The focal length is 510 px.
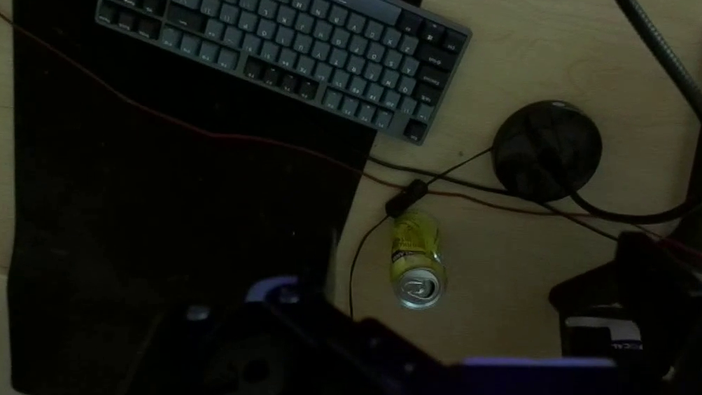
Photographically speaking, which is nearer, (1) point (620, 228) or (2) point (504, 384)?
(2) point (504, 384)

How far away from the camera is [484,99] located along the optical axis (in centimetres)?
56.2

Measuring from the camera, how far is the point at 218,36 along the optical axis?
517 millimetres

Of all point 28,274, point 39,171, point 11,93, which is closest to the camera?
point 11,93

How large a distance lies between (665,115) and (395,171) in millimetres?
310

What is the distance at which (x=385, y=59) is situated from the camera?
1.710 ft

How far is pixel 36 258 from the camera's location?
69.8 centimetres

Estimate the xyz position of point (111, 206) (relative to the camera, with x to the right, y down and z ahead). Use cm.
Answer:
(-29.6, 1.2, 65.9)

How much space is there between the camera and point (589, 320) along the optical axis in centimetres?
58.3

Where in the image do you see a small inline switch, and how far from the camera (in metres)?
(407, 198), 0.608 metres

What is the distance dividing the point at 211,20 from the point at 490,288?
47.4 centimetres

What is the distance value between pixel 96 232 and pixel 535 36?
0.58 m

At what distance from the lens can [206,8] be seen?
20.01 inches

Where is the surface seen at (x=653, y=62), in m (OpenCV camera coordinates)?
(0.323, -0.144, 0.527)

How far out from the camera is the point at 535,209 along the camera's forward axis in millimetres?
622

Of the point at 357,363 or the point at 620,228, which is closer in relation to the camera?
the point at 357,363

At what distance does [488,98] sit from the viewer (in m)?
0.56

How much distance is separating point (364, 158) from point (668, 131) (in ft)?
1.14
